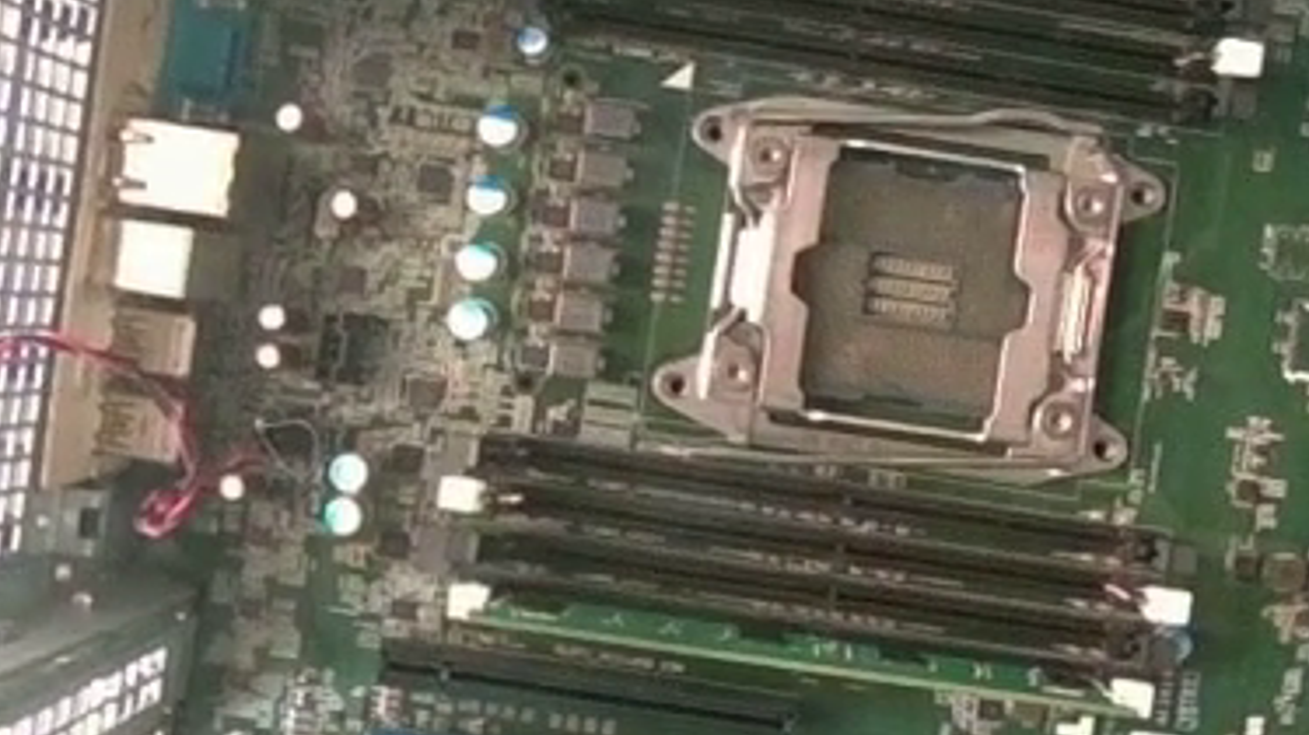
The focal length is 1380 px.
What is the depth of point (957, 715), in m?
0.31
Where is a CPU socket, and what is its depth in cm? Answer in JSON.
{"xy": [915, 267], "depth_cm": 30.3}
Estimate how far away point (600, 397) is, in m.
0.30
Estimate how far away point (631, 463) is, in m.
0.30
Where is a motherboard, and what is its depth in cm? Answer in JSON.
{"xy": [806, 320], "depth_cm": 29.8}
